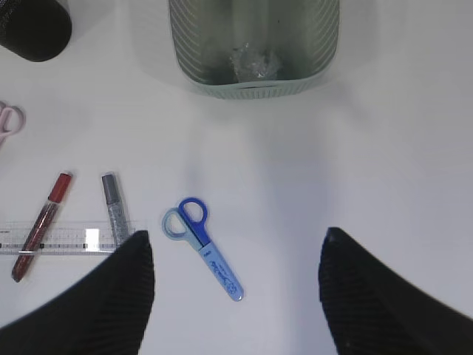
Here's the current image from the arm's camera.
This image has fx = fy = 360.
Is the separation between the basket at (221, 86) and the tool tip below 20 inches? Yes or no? Yes
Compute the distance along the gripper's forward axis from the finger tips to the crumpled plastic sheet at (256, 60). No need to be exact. 32 centimeters
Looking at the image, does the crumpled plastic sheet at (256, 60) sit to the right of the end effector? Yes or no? Yes
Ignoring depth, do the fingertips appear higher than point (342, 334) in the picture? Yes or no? Yes
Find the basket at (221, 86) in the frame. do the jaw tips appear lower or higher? Lower
